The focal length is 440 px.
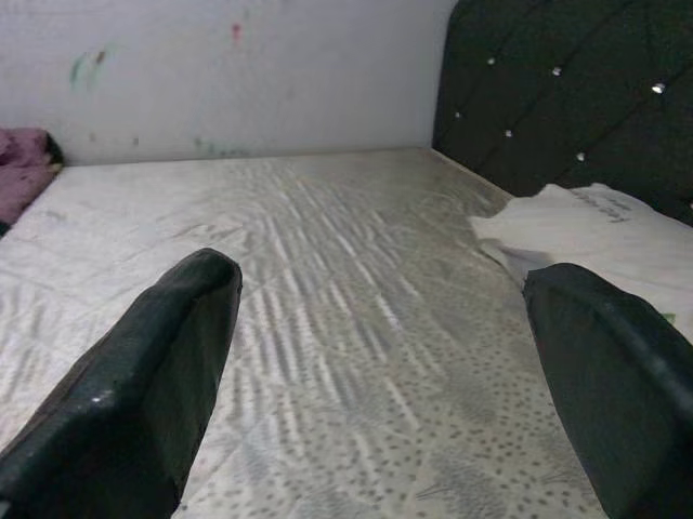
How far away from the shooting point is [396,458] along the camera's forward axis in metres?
0.52

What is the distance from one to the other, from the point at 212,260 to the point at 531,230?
852mm

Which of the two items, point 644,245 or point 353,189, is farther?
point 353,189

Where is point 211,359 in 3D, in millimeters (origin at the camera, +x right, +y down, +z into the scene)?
(-26, 20, 83)

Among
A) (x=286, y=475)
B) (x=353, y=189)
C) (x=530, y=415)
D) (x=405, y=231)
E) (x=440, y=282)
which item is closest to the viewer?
(x=286, y=475)

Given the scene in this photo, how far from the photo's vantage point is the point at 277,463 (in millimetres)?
509

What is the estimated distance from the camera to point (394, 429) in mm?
558

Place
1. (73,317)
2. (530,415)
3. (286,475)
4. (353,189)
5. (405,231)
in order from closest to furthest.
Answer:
(286,475) → (530,415) → (73,317) → (405,231) → (353,189)

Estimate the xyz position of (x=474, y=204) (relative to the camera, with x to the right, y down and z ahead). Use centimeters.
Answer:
(35.3, -13.5, 122.4)

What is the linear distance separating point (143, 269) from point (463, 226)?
73.7cm

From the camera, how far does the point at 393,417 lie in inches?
22.56

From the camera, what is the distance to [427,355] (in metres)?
0.68

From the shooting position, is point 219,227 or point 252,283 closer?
point 252,283

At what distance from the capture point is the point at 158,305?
7.0 centimetres

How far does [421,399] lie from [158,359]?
586 millimetres

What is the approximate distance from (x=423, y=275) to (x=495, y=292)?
14.1 centimetres

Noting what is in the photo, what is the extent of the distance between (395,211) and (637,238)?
0.57 meters

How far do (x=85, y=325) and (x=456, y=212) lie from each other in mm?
881

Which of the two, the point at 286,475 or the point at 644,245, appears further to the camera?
the point at 644,245

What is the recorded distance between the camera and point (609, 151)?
3.233ft

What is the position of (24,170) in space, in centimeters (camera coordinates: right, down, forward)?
(-86.3, -22.2, 117.5)

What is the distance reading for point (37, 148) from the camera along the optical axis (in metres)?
1.20

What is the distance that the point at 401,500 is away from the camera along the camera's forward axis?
1.570ft
